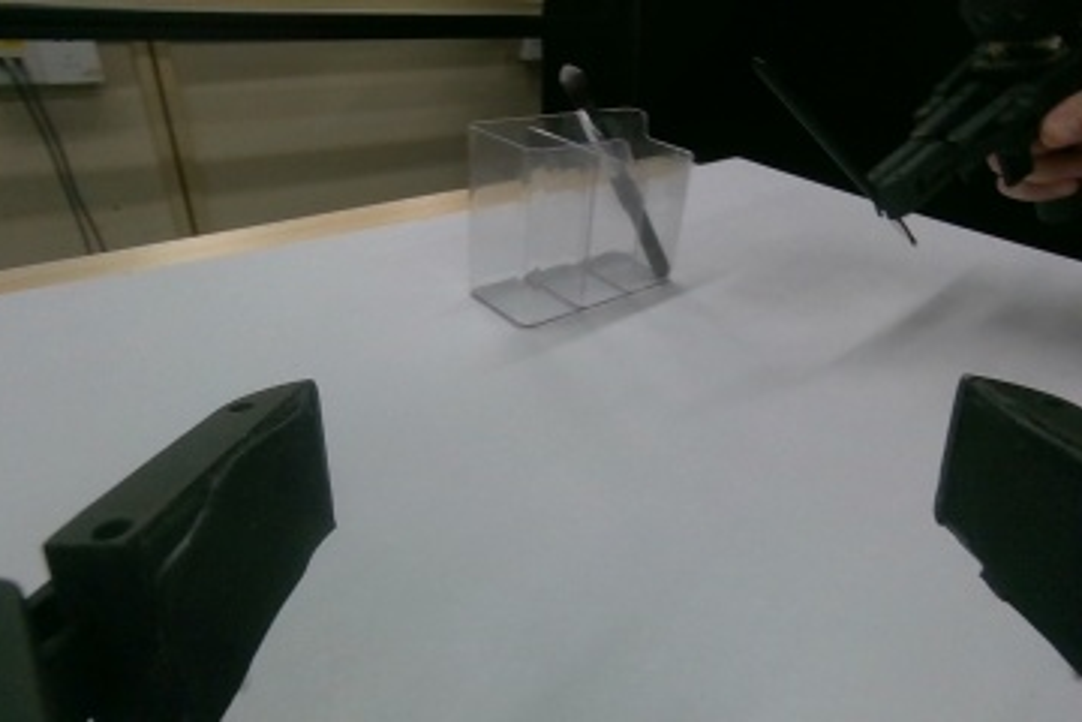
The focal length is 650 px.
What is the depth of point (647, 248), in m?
0.40
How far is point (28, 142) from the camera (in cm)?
112.3
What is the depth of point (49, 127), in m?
1.14
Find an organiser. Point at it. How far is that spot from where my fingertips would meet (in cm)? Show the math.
Where the fingertips would meet: at (628, 398), depth ≈ 11.2 cm
Organiser: at (578, 185), depth ≈ 33.8 cm
Ahead = object depth - fingertip depth = 33.8 - 11.2 = 22.6 cm
Right of the fingertips ≈ -0.4 cm
Down from the fingertips ≈ -9.7 cm
Total distance = √(ahead² + right² + down²) = √(22.6² + (-0.4)² + (-9.7)²) = 24.6 cm
